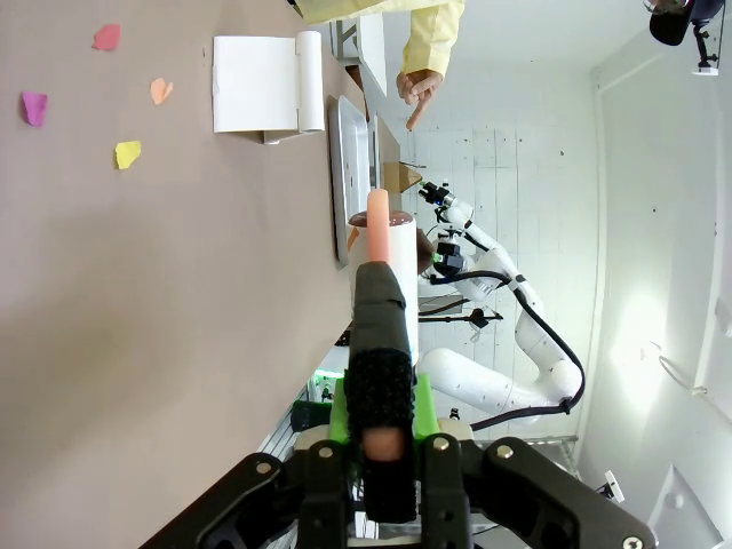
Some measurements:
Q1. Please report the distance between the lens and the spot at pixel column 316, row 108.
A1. The depth of the spot at pixel column 316, row 108 is 0.383 m.

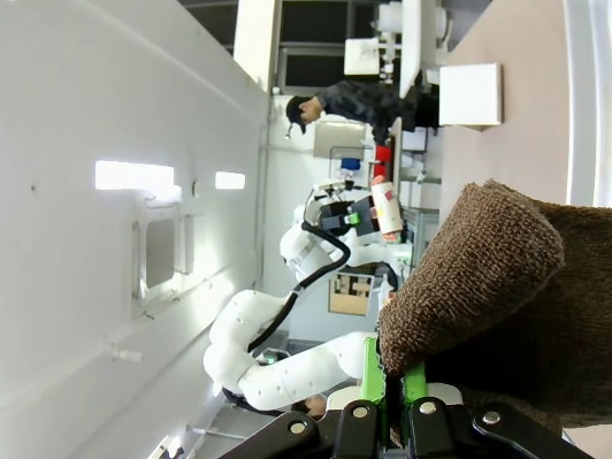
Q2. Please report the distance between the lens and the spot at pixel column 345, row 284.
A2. The depth of the spot at pixel column 345, row 284 is 3.271 m.

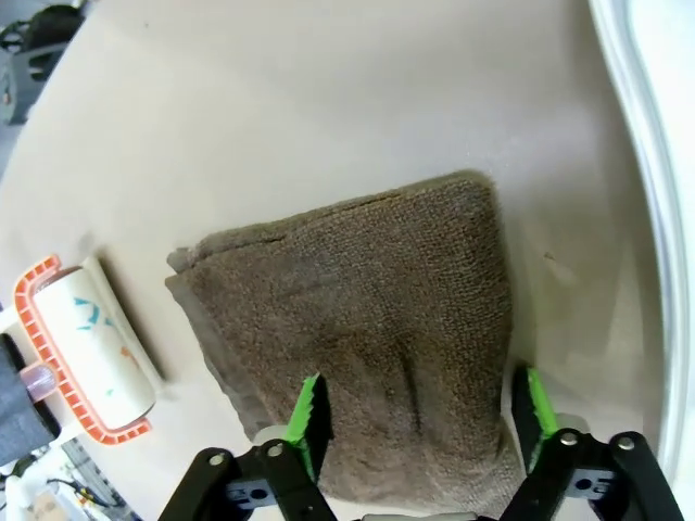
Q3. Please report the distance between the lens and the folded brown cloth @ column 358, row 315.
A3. The depth of the folded brown cloth @ column 358, row 315 is 0.148 m.

